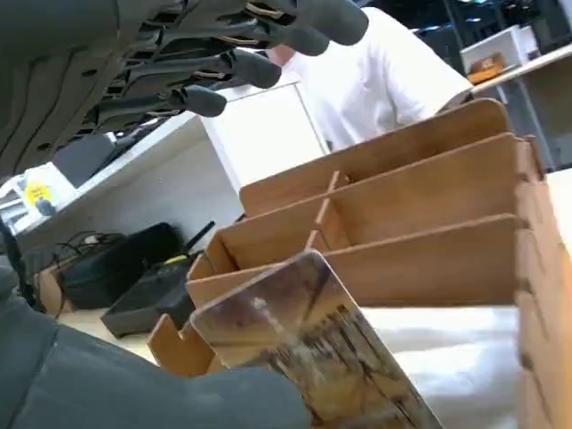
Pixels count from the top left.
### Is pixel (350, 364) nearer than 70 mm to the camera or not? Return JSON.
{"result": false}

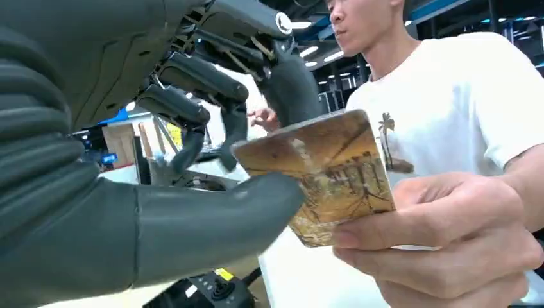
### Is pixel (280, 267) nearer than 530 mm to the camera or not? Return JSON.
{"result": true}

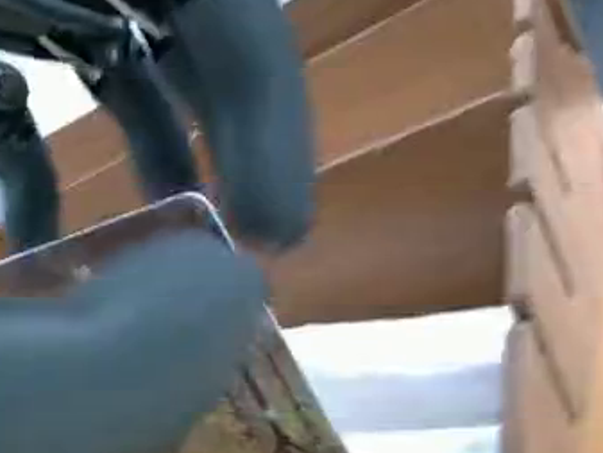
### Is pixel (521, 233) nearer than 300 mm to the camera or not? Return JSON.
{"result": true}

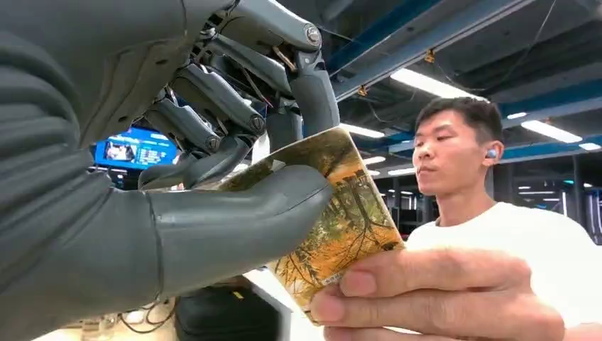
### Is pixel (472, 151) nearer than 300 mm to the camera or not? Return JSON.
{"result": false}

